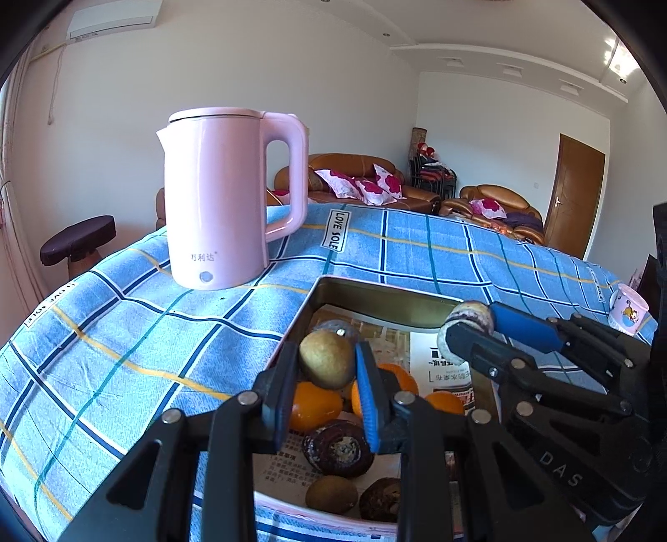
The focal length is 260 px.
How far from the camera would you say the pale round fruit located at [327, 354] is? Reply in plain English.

It's about 10.9 cm away.

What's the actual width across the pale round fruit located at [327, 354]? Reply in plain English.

2.4 cm, roughly.

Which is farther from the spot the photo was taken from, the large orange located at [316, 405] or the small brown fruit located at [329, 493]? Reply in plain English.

It would be the large orange.

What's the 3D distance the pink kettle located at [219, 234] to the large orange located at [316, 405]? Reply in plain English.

Estimated: 21.8 cm.

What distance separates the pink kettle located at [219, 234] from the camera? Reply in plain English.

Somewhere near 27.0 cm.

